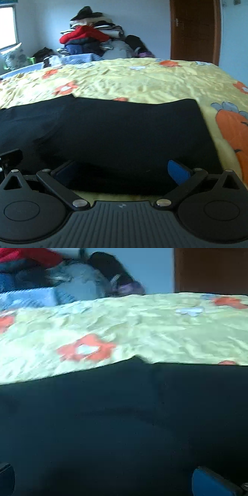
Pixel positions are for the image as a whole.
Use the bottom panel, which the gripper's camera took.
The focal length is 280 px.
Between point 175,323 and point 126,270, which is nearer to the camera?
point 175,323

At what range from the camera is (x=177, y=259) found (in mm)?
2297

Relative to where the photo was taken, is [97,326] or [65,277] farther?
[65,277]

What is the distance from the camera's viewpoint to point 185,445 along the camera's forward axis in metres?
0.210

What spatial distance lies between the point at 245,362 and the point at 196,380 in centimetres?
11.0

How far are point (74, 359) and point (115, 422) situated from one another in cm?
18.0

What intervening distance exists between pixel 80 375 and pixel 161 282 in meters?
2.333

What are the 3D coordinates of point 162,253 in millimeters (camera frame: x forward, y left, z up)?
(2345, -354, 1071)

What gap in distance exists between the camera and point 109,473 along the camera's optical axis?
18.6 centimetres

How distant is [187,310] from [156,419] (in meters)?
0.405

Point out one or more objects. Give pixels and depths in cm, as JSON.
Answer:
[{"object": "yellow flowered bedspread", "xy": [148, 326], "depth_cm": 50.7}]

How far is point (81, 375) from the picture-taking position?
0.307 m

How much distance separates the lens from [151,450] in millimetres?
207

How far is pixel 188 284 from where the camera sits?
238.8 centimetres

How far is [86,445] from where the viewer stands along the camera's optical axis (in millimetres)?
213

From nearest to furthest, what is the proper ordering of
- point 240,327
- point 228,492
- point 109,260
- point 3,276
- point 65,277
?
point 228,492 → point 240,327 → point 3,276 → point 65,277 → point 109,260

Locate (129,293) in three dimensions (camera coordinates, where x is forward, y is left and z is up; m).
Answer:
(2.194, -0.044, 0.634)

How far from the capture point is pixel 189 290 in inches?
94.68
